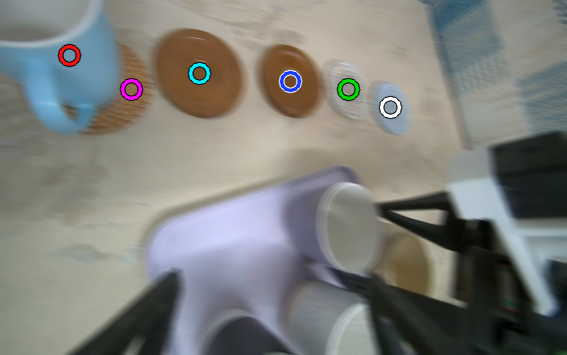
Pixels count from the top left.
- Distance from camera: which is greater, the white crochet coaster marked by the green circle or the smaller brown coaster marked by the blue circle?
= white crochet coaster
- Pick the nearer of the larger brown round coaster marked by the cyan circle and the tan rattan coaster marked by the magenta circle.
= tan rattan coaster
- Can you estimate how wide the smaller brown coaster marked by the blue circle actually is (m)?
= 0.108
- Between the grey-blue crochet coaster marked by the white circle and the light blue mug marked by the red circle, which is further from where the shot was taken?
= grey-blue crochet coaster
